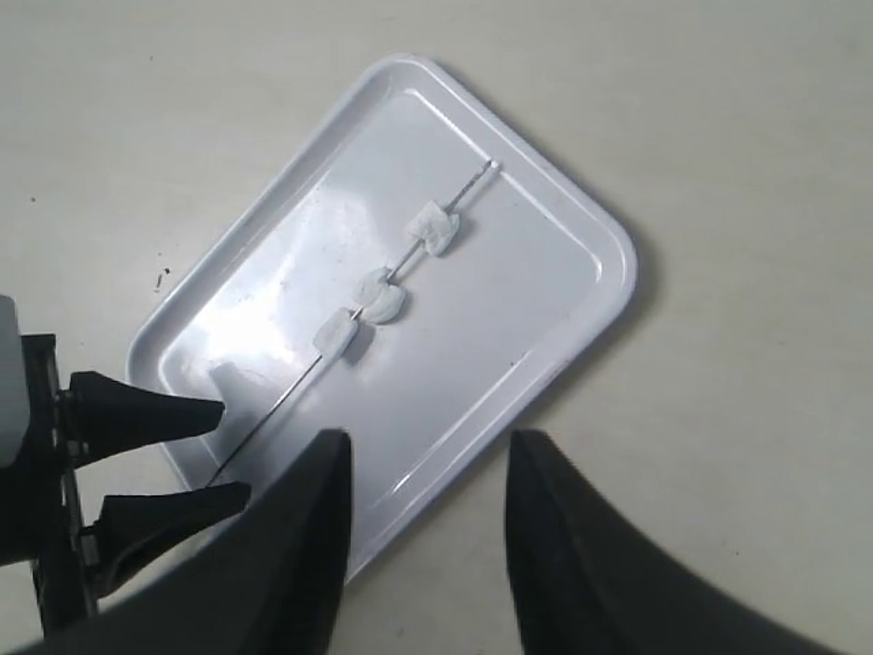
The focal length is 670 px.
| the thin straight grey metal skewer at [450, 208] left-right relation to gripper | Right. |
| the tray at [538, 273] side relative to gripper (left/right) | Right. |
| viewer distance to the tray at [538, 273] | 321 millimeters. |
| the thin straight grey metal skewer at [450, 208] forward separation from fingertips along the tool axis | 238 millimeters. |
